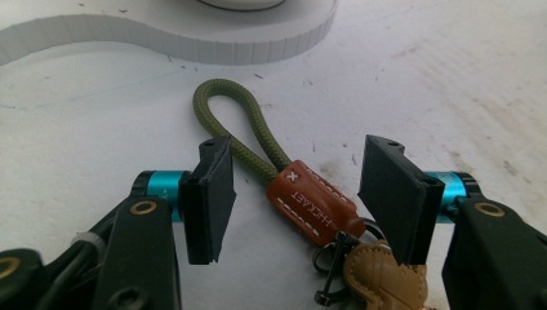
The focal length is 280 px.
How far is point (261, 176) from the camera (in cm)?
12.4
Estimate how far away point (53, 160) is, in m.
0.117
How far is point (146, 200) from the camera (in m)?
0.067
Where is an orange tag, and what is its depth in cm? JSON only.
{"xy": [314, 204], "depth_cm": 11.0}
